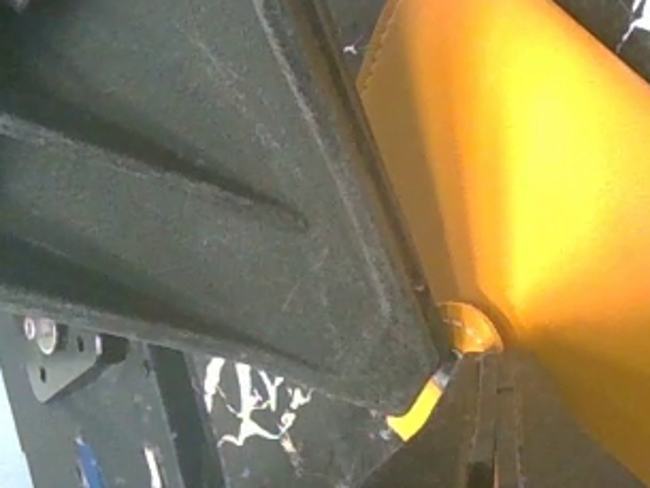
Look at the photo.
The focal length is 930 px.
Between the spot at pixel (x=388, y=472) and the spot at pixel (x=612, y=239), the object deeper in the scene is the spot at pixel (x=612, y=239).
In this image, the depth of the spot at pixel (x=393, y=47) is roughly 6.5 inches.
The distance from the camera to the spot at pixel (x=580, y=111) comes out to 5.5 inches.
The spot at pixel (x=241, y=96) sits deeper in the scene than the spot at pixel (x=440, y=461), by 1.3 inches.
The depth of the spot at pixel (x=486, y=13) is 6.0 inches.
